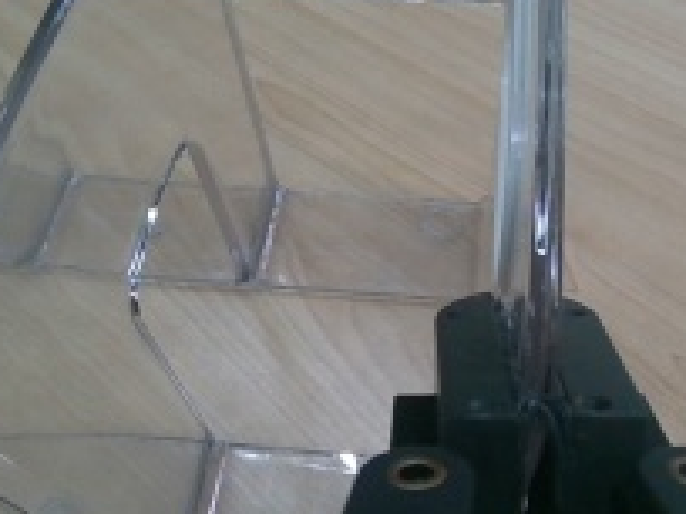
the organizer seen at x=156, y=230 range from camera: 0.27 m
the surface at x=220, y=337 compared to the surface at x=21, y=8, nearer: The surface at x=220, y=337
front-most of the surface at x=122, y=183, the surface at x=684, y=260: The surface at x=684, y=260
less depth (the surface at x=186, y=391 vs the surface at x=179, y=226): The surface at x=186, y=391
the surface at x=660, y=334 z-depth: 0.22 m
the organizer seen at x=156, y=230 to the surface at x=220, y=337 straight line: 0.05 m
